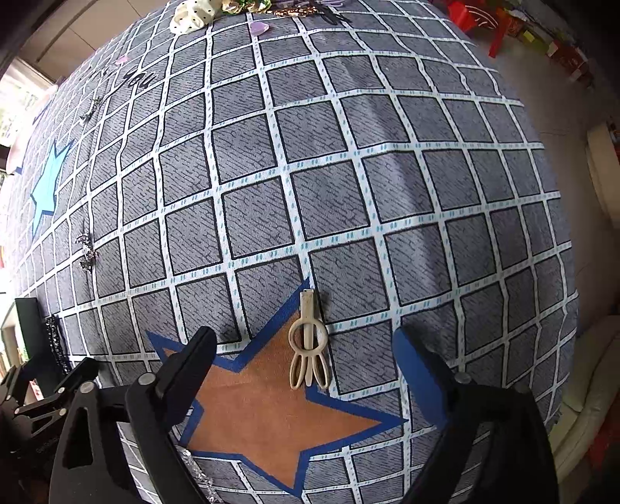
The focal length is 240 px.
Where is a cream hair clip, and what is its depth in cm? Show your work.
Position in the image: (307, 344)
Opposite edges: (288, 340), (328, 339)
Span in the image = sqrt((328 - 288)^2 + (340 - 339)^2) = 40 px
Physical span ≈ 2.0 cm
Depth = focal length * physical span / span in the image = 240 * 2.0 / 40 = 12.0 cm
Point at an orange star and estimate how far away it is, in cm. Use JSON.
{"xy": [264, 411], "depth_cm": 12.2}
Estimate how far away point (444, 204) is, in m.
0.119
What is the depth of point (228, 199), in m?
0.126
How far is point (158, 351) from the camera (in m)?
0.125
